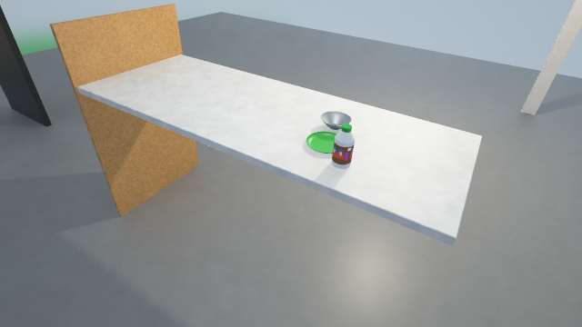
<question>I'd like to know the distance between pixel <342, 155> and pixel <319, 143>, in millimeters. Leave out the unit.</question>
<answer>159</answer>
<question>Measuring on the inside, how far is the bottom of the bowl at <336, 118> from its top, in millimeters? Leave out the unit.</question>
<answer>35</answer>
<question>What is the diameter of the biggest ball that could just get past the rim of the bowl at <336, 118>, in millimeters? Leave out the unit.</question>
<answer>112</answer>
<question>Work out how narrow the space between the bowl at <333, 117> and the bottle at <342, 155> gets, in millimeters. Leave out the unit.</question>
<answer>147</answer>
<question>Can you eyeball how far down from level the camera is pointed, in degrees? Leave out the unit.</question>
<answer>35</answer>
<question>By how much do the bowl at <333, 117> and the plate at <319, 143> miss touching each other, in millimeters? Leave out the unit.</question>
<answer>21</answer>
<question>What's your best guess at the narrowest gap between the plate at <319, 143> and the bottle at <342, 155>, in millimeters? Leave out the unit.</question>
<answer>15</answer>
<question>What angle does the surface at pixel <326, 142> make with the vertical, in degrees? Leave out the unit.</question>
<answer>90</answer>
